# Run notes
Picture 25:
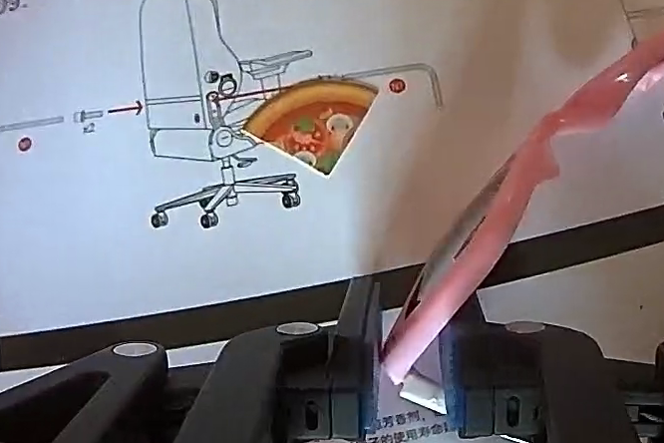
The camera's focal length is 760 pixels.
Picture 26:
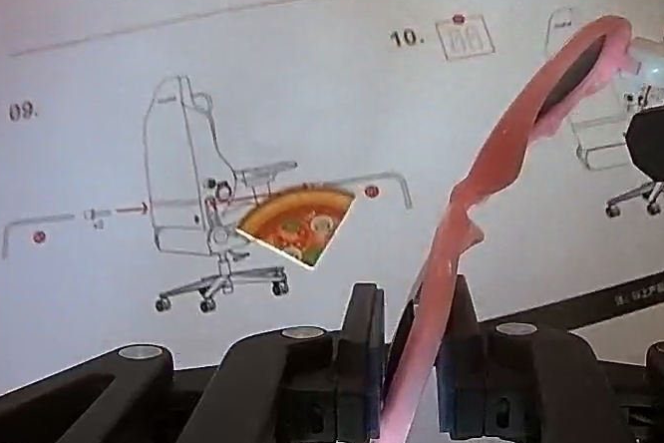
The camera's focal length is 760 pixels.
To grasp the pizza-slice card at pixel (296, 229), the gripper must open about 1.0 in.
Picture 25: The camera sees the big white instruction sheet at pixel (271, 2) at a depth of 8.2 in.
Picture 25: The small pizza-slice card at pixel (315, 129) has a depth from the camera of 7.4 in.
